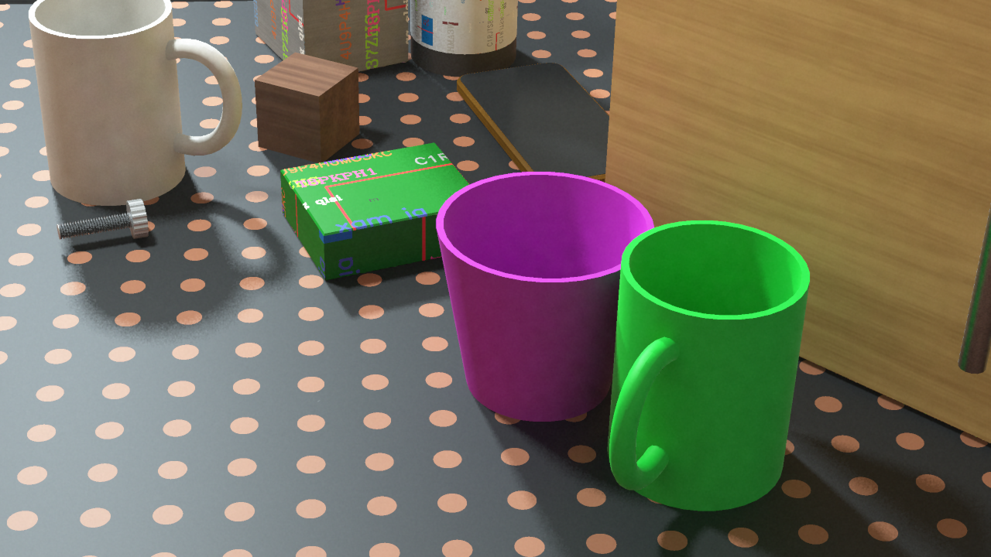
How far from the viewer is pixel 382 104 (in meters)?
0.981

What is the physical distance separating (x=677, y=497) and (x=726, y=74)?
0.186 metres

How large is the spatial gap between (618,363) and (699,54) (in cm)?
15.0

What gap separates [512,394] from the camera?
28.34 inches

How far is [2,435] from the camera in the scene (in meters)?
0.712

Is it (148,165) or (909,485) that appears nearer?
(909,485)

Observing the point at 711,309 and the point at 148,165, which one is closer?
the point at 711,309

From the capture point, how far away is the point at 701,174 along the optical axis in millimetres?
765

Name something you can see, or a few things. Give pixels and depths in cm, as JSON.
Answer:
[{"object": "cup", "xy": [537, 321], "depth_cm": 68.8}, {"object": "bolt", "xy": [110, 223], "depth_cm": 83.8}]

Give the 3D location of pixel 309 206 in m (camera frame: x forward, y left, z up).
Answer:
(0.827, 0.090, 0.035)

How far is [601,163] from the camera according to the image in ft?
2.980

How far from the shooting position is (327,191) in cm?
83.9

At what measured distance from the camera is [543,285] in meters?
0.675

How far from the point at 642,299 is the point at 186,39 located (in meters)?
0.322

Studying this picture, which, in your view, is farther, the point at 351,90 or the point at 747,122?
the point at 351,90

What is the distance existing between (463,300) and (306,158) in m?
0.247

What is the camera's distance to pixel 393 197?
836 millimetres

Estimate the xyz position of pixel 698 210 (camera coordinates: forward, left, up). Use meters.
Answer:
(0.774, -0.093, 0.031)
